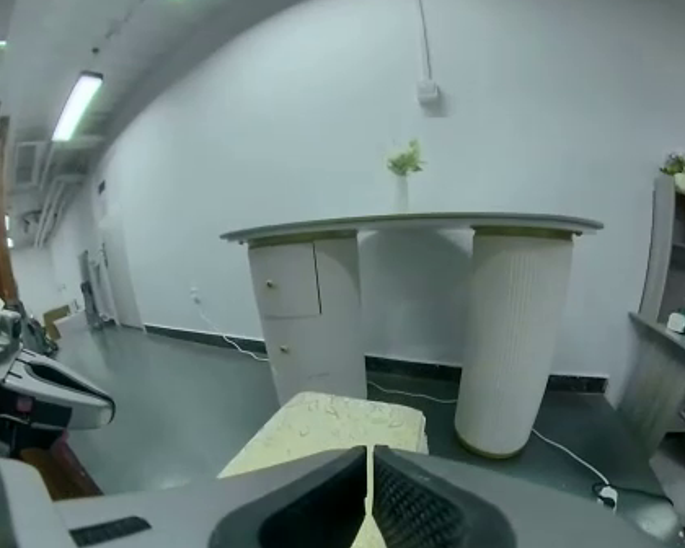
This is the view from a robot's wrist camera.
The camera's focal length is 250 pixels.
From where the picture was taken, point 426,261 is about 100.1 centimeters away.
The depth of point 302,211 is 121.3 centimeters.
Going straight from point 426,261 to point 253,175 covers 99.5 centimeters.
